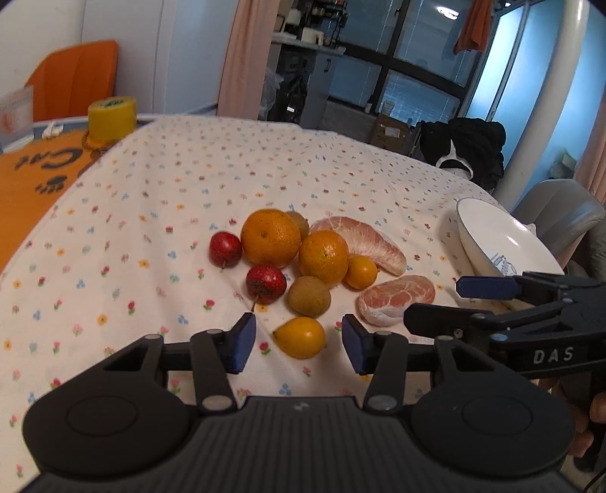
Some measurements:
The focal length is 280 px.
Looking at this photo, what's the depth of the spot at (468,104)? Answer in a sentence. The spot at (468,104) sits 192.4 cm from the camera.
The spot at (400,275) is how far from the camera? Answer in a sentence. The camera is separated from the spot at (400,275) by 23.4 cm.
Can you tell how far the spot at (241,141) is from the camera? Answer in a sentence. Relative to the camera, the spot at (241,141) sits at a depth of 36.9 cm.
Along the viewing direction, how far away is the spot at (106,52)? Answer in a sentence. The distance from the camera to the spot at (106,52) is 56.8 cm.
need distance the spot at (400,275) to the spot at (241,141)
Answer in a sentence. As the crow flies, the spot at (400,275) to the spot at (241,141) is 27.9 cm.
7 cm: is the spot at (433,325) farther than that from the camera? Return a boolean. True
